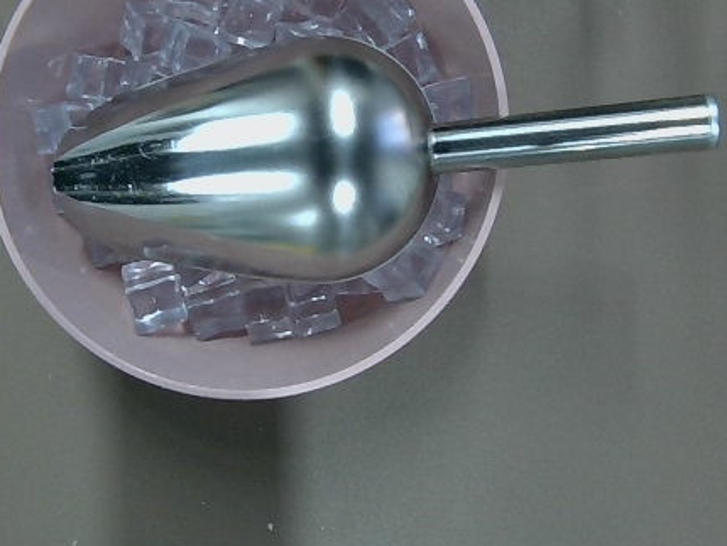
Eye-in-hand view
I'd like the distance from the camera to the steel scoop seen at (252, 171). Give it in centimeters.
roughly 28.1 cm
whats closer to the camera the surface at (81, 360) or the pink bowl seen at (32, 61)
the pink bowl seen at (32, 61)
Please tell me the depth of the surface at (117, 347) as seen from the camera. Give it in centimeters.
roughly 30.1 cm
